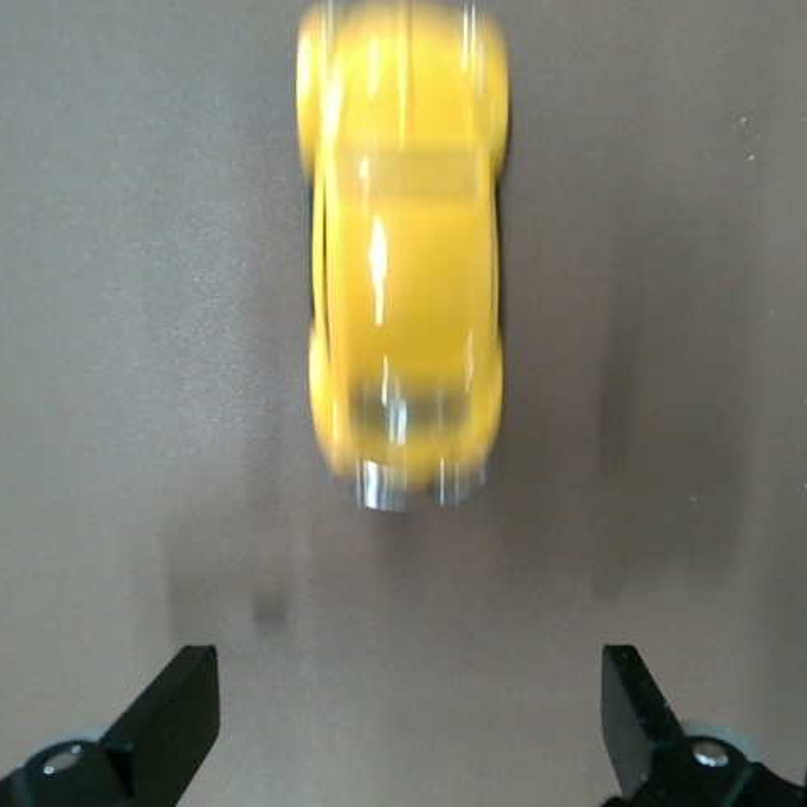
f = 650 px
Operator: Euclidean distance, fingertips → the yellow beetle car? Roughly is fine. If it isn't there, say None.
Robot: 4 inches.
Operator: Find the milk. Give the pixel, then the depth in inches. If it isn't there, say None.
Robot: None
